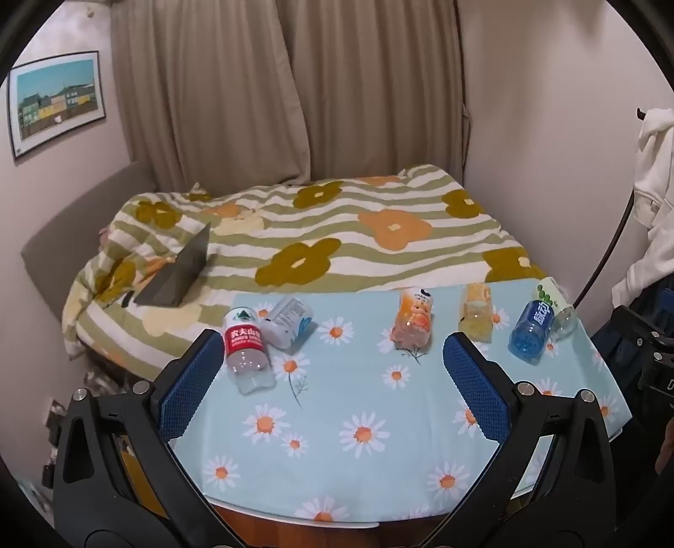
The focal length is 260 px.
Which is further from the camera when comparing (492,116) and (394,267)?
(492,116)

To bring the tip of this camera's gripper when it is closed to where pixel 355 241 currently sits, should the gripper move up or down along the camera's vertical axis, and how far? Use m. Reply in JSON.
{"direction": "up", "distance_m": 0.093}

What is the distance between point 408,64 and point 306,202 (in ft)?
3.351

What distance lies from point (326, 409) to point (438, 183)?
1.236 meters

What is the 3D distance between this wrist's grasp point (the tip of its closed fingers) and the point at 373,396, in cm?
25.0

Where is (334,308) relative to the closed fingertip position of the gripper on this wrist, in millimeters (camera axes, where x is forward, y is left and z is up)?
(331, 1, -55)

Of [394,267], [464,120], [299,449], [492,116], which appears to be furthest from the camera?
[464,120]

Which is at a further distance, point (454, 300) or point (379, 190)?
point (379, 190)

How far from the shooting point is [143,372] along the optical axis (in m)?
0.658

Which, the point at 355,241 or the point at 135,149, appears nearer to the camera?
the point at 355,241

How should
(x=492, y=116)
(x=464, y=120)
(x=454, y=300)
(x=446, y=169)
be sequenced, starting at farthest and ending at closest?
1. (x=446, y=169)
2. (x=464, y=120)
3. (x=492, y=116)
4. (x=454, y=300)

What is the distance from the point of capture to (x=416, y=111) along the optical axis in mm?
1358

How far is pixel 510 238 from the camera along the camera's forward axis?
2.628ft

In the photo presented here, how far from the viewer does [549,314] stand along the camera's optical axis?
30.6cm

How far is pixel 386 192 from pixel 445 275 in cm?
73.5

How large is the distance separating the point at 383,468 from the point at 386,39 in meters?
1.731

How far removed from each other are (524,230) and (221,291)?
123.1 cm

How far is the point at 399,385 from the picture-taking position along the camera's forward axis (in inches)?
12.87

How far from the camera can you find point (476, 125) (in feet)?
3.804

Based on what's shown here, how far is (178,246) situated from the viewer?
1.023m

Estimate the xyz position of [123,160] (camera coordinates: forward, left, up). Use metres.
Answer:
(1.223, 1.431, 0.657)

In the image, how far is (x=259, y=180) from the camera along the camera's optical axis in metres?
1.509

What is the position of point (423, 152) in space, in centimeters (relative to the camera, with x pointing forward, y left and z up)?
(152.6, -57.2, 68.5)

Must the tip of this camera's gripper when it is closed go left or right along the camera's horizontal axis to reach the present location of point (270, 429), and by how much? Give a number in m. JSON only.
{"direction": "left", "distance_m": 0.087}

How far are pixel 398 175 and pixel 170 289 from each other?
135.8cm

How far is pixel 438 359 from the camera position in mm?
351

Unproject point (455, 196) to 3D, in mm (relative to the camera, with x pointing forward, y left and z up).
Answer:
(1115, -570, 292)
